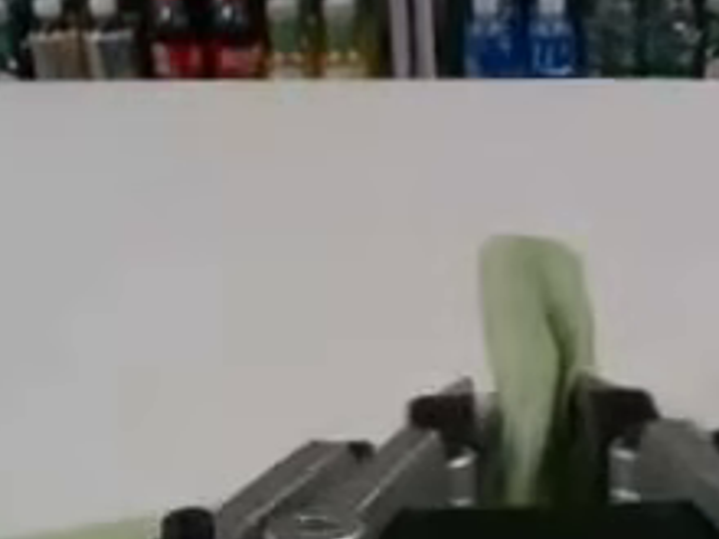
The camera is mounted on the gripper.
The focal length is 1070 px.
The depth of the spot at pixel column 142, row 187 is 43.7cm.
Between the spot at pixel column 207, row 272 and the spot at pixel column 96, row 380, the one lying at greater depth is the spot at pixel column 207, row 272.
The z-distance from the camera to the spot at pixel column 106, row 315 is 35.8cm.
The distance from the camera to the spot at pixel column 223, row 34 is 137.6cm.
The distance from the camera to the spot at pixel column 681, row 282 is 34.6cm.
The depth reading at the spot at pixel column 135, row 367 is 33.0cm.
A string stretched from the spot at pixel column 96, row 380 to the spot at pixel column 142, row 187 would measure 12.9cm.
